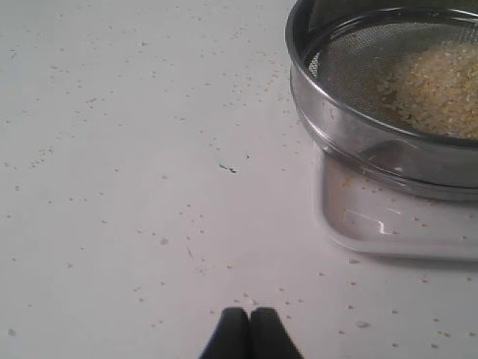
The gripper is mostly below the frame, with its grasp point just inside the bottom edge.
1. Is the sieve positioned less than 75 cm from the arm's fingertips?
[A] Yes [B] No
[A]
2. Is the white tray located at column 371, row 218 at a distance of less than 30 cm from the tips of the gripper fingers?
[A] Yes [B] No
[A]
